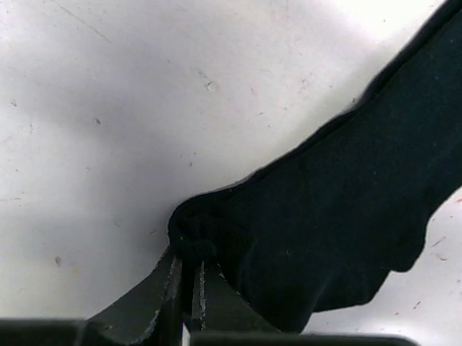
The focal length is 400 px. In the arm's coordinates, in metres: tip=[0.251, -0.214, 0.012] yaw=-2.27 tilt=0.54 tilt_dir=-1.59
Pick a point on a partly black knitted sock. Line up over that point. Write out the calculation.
Partly black knitted sock: pixel (308, 236)
Going straight down, the gripper lands at: (187, 245)
Gap right in the picture ≈ 0.055 m
Gap up in the picture ≈ -0.008 m (as if seen from straight overhead; perspective puts the point's pixel above the landing spot)
Picture right, in the arm's axes = (cos(yaw), sin(yaw)) = (cos(-2.27), sin(-2.27)) = (-0.644, -0.765)
Picture up, in the arm's axes = (-sin(yaw), cos(yaw)) = (0.765, -0.644)
Move = gap right × picture right + gap up × picture up = 0.055 × (-0.644, -0.765) + (-0.008) × (0.765, -0.644) = (-0.042, -0.037) m
Target = tip + move = (0.251, -0.214) + (-0.042, -0.037) = (0.209, -0.251) m
Length of the move = √((-0.042)² + (-0.037)²) = 0.056 m
Lined up before moving (within 0.02 m)? 0.056 ≥ 0.02, so no
